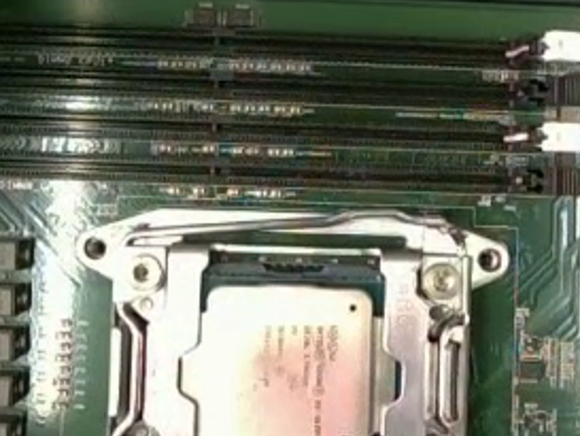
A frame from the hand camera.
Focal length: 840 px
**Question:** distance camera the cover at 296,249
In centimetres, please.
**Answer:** That's 19.7 centimetres.

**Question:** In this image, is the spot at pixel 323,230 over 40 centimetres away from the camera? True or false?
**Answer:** false

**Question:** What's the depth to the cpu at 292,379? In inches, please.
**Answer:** 7.7 inches.

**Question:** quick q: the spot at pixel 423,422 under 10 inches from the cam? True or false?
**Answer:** true

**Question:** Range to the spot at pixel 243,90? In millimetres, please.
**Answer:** The spot at pixel 243,90 sits about 200 millimetres away.

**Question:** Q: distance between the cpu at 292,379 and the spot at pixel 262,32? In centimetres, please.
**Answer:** Around 8.2 centimetres.

